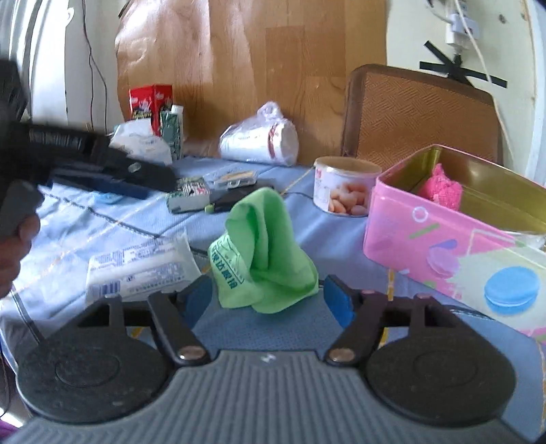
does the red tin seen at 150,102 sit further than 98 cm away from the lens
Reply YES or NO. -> NO
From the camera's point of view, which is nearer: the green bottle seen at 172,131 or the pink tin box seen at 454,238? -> the pink tin box
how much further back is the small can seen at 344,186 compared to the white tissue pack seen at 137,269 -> 9.0 cm
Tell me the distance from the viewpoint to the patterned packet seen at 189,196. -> 29.2 cm
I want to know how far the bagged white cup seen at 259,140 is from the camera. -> 46.8 cm
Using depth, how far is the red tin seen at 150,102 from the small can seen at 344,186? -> 48.2 cm
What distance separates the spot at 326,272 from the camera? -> 19.9 cm
